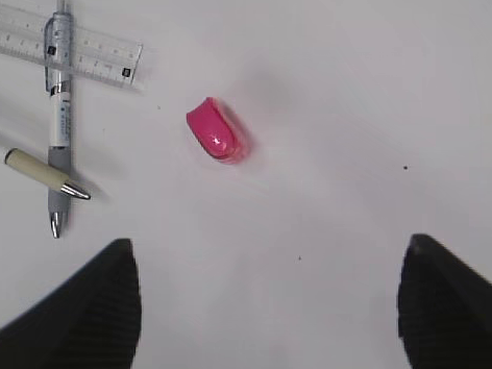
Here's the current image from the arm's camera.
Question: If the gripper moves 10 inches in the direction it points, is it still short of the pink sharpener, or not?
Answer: No.

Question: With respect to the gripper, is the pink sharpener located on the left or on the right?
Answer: My answer: left.

